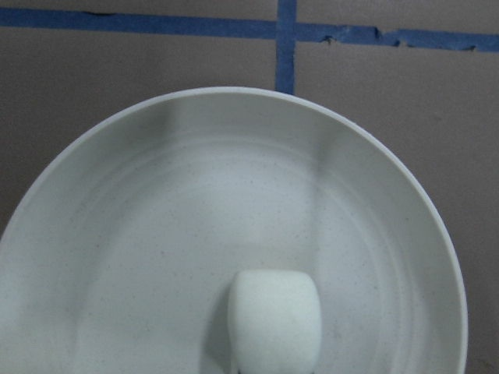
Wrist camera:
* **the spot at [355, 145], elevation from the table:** 1.9 centimetres
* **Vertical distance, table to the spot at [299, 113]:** 2.2 centimetres
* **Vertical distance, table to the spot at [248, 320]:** 2.7 centimetres
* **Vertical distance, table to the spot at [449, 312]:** 1.9 centimetres
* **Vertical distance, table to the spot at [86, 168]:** 1.7 centimetres
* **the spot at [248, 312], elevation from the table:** 2.7 centimetres
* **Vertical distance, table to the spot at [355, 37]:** 0.0 centimetres
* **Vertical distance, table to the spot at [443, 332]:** 1.7 centimetres
